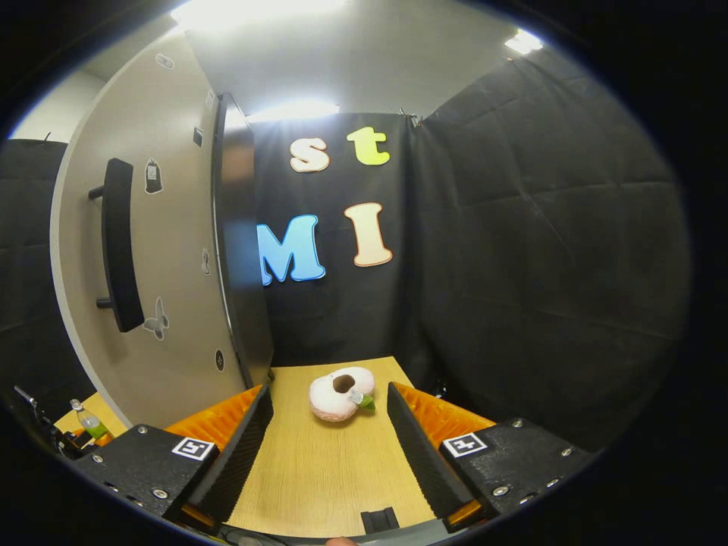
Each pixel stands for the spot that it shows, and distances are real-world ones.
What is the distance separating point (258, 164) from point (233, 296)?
90.0cm

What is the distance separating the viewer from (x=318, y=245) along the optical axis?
39.04 inches

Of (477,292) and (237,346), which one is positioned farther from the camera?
(477,292)

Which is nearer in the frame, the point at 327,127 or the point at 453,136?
the point at 453,136

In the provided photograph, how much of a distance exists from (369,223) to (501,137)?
0.691 metres

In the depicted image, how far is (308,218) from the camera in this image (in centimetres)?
98.5

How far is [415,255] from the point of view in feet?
3.537

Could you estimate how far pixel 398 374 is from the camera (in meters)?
0.782

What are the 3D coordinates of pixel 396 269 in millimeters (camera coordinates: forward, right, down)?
(1040, 143, -17)

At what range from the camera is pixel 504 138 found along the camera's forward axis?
0.608 metres

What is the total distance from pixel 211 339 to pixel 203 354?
43 millimetres

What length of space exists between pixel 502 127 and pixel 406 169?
56.6 cm

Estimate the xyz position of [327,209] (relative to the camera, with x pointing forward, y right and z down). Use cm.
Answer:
(100.8, -15.2, -31.1)

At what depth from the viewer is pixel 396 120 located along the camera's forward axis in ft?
3.674

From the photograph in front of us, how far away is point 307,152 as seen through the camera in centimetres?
102.4

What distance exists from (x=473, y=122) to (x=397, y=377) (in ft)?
3.695

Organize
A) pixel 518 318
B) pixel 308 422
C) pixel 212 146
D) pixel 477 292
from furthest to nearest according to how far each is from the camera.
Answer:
pixel 477 292 → pixel 518 318 → pixel 308 422 → pixel 212 146

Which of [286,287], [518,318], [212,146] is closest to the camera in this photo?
[212,146]

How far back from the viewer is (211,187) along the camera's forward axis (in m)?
0.363

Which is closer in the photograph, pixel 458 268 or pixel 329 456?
pixel 329 456

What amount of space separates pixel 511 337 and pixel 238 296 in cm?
76.2

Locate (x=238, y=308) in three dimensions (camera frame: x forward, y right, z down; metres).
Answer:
(0.429, -0.246, 0.079)

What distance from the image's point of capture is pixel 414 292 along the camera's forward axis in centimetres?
105.5
